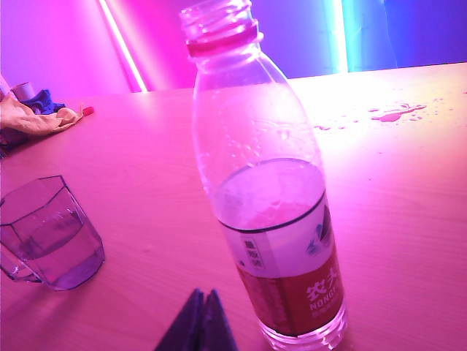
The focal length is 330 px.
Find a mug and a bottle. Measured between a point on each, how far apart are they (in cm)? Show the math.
Mug: pixel (51, 245), depth ≈ 32.3 cm
Bottle: pixel (258, 159), depth ≈ 15.7 cm
Difference in the image plane ≈ 20.5 cm
Depth difference = 32.3 - 15.7 = 16.6 cm
Straight-line distance = sqrt(difference in the image plane^2 + depth difference^2) = sqrt(20.5^2 + 16.6^2) = 26.4 cm
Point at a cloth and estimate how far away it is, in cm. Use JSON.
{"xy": [17, 116], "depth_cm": 81.0}
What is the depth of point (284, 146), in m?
0.158
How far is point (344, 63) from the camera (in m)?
1.778
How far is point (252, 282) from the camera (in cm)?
19.6
